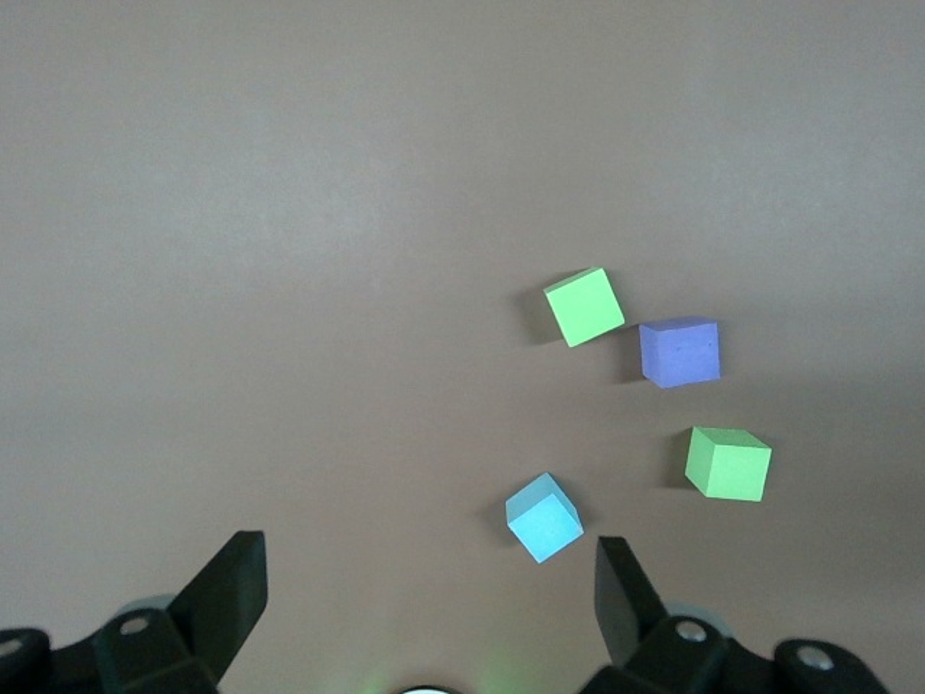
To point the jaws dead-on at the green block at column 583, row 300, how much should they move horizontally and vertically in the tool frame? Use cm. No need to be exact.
The gripper should go 13 cm to the right and 8 cm up.
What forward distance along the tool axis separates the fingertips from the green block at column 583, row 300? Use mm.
403 mm.
